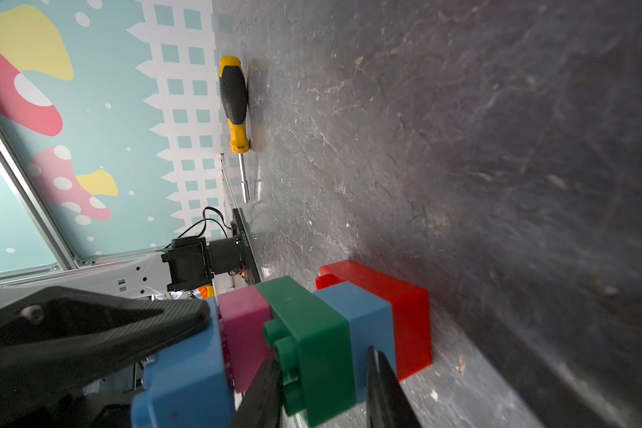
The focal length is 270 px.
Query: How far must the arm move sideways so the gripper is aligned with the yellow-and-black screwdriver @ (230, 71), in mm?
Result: Left by 111 millimeters
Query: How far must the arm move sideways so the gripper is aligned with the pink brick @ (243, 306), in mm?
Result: Left by 33 millimeters
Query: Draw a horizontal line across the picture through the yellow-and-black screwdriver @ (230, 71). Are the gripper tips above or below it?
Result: Below
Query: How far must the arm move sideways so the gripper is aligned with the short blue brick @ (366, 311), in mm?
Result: Right by 16 millimeters
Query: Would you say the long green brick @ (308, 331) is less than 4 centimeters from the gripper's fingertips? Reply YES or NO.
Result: YES
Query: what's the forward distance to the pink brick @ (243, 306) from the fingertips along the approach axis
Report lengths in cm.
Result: 2.3 centimeters
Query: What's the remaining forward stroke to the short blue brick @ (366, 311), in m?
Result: 0.011 meters
